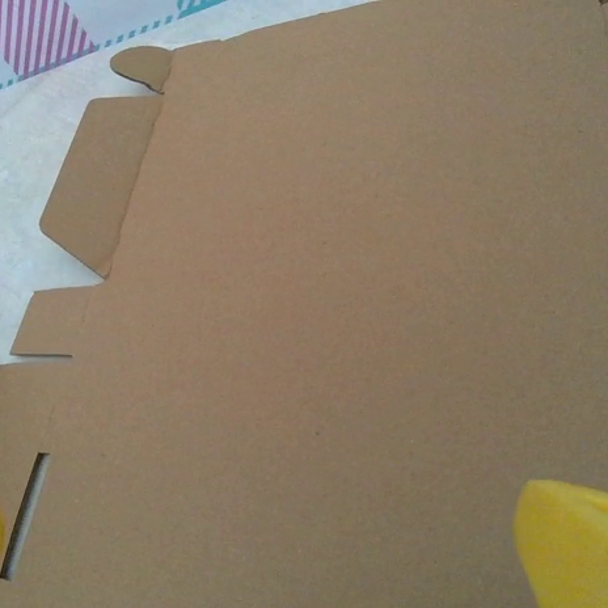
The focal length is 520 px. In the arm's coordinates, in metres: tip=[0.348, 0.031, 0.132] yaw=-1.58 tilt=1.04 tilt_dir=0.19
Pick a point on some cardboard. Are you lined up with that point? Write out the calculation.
Cardboard: at (380, 307)
Where the gripper would land if lowered vertically: (360, 569)
Error right in the picture ≈ 0.022 m
Error up in the picture ≈ 0.109 m
Picture right, in the arm's axes = (cos(yaw), sin(yaw)) = (cos(-1.58), sin(-1.58)) = (-0.009, -1.000)
Picture up, in the arm's axes = (-sin(yaw), cos(yaw)) = (1.000, -0.009)
Move = error right × picture right + error up × picture up = 0.022 × (-0.009, -1.000) + 0.109 × (1.000, -0.009) = (0.109, -0.023) m
Target = tip + move = (0.348, 0.031) + (0.109, -0.023) = (0.457, 0.008) m
Length of the move = √(0.109² + (-0.023)²) = 0.111 m
Lined up (within 0.02 m)? 0.111 ≥ 0.02, so no
